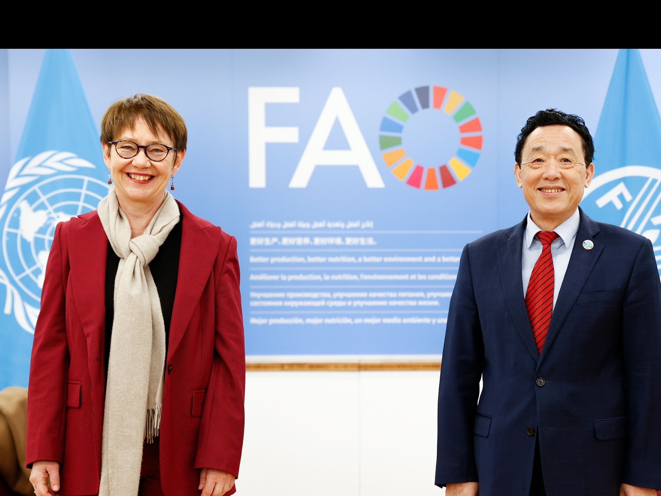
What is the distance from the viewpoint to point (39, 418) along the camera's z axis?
164cm

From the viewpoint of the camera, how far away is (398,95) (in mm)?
3382

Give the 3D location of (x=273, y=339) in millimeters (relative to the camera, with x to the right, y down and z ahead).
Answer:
(-322, 521, 3383)

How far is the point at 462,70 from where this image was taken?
339 centimetres

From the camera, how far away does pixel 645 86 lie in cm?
303

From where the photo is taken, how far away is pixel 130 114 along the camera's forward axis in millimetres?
1709

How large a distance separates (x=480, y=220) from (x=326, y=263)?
92 cm

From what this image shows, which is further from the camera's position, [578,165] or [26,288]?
[26,288]

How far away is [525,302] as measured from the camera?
1.62 m

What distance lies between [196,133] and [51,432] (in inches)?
83.8

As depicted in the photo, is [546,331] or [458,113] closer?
[546,331]

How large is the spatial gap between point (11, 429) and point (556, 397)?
7.50 feet

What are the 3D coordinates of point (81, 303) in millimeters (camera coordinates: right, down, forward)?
(-690, 155, 1662)

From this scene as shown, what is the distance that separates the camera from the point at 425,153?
134 inches

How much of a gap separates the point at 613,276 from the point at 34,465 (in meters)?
1.66

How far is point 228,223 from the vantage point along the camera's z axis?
3.41 meters

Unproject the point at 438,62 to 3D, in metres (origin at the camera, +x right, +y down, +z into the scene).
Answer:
(0.62, -1.06, 3.38)

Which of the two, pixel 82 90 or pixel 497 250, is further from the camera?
pixel 82 90

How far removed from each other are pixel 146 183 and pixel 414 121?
202 cm

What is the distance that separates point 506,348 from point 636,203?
6.19 feet

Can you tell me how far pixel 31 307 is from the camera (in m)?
3.28

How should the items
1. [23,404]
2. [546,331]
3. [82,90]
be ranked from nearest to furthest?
[546,331]
[23,404]
[82,90]

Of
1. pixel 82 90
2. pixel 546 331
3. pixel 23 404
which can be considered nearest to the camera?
pixel 546 331
